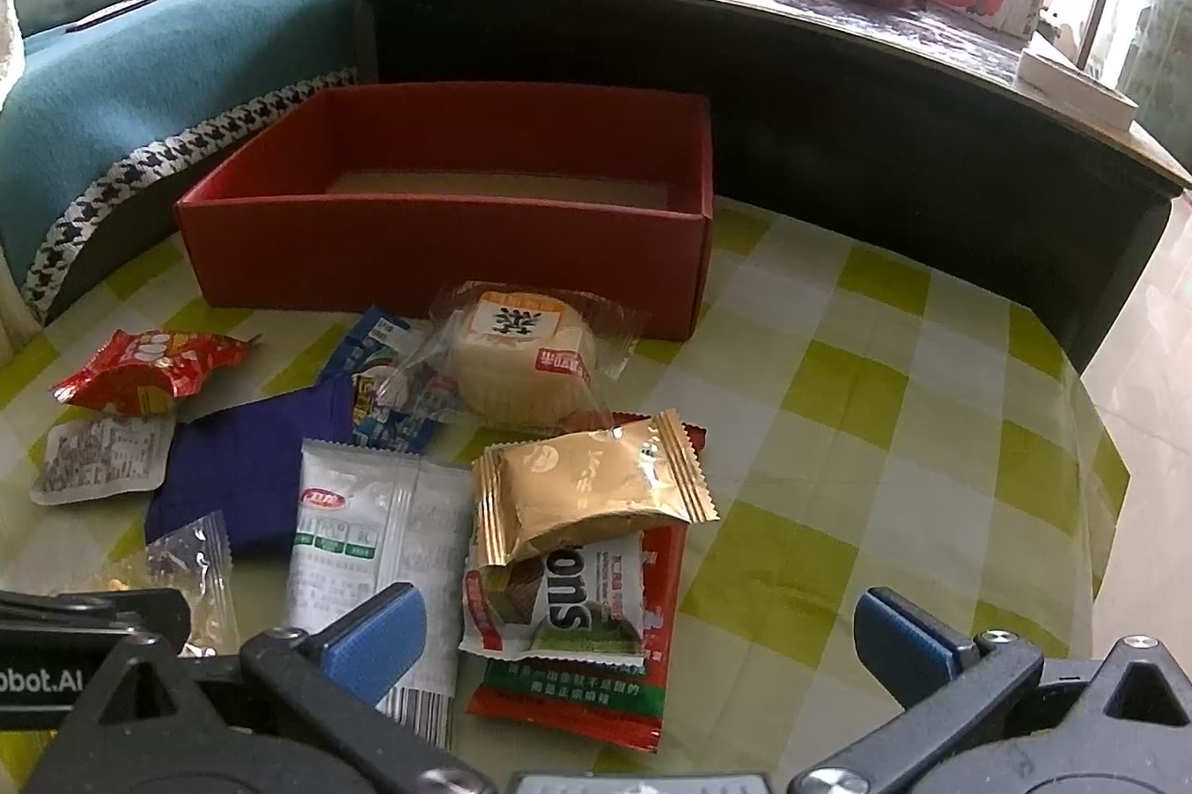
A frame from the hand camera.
Need the cracker packet at (572,488)'s length. -> 3.1 inches
the cracker packet at (572,488) or the red box at (367,199) nearer to camera -> the cracker packet
From the camera, how far is the red packet at (151,370)? -> 9.2 inches
